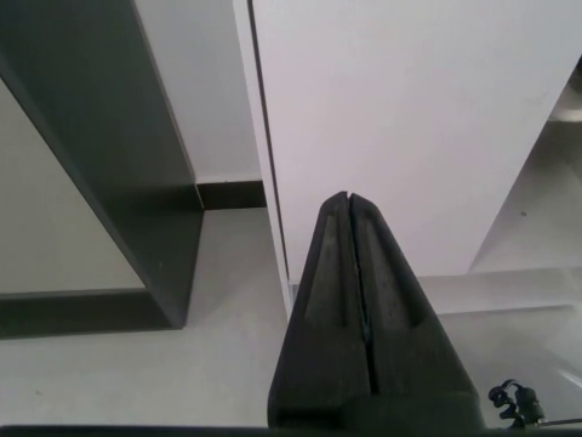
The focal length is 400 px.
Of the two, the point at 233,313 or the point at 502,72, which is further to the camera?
the point at 233,313

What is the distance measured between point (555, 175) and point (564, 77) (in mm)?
424

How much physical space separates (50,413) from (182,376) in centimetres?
21.9

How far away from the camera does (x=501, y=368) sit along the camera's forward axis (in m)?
0.663

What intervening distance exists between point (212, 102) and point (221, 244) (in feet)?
0.978

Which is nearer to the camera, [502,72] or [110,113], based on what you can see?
[502,72]

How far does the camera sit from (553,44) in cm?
33.0

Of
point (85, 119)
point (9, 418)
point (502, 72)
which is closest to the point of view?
point (502, 72)

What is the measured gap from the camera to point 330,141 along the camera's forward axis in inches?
16.55

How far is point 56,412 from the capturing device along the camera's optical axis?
2.225 feet

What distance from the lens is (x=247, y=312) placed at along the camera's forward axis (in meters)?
0.762

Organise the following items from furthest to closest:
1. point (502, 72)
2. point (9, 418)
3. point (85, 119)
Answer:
point (9, 418), point (85, 119), point (502, 72)

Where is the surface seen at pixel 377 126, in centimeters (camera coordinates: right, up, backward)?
(9.0, 9.4, -40.3)

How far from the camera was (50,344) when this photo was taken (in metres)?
0.751

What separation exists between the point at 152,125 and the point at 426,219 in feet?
1.503

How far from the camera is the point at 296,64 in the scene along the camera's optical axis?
1.163ft

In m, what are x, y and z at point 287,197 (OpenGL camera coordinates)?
(-0.003, 0.026, -0.493)

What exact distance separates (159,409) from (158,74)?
1.858ft

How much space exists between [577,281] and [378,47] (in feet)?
2.062

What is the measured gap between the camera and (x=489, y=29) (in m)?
0.322

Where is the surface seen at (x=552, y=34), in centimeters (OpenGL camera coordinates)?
(22.4, 15.7, -32.3)

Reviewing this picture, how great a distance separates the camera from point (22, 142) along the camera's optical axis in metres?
0.421

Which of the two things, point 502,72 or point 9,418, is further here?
point 9,418
